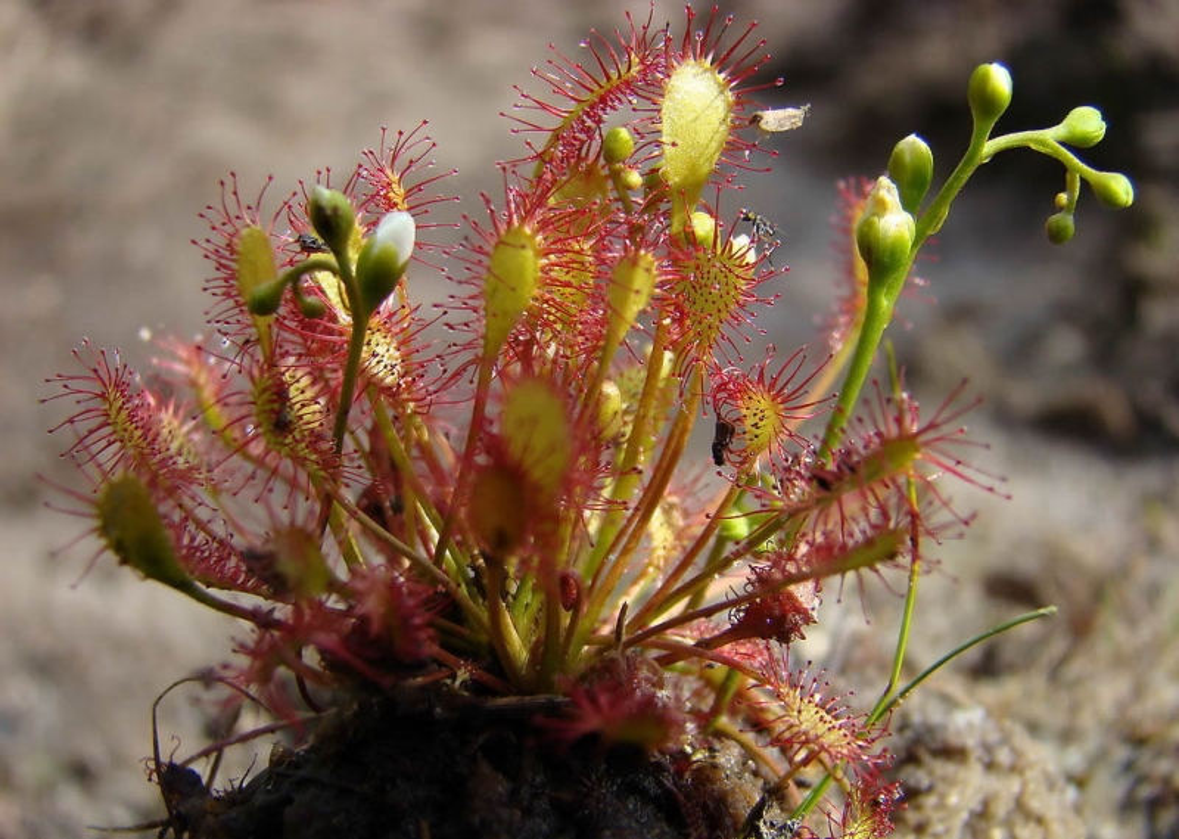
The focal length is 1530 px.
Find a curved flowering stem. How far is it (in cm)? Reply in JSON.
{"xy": [911, 226], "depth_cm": 9.2}
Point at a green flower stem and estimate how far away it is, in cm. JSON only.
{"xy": [898, 279], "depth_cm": 9.4}
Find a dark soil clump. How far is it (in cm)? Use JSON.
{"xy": [472, 783], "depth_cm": 9.0}
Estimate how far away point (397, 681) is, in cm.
8.9
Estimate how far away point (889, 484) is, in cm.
8.8
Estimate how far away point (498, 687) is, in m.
0.094
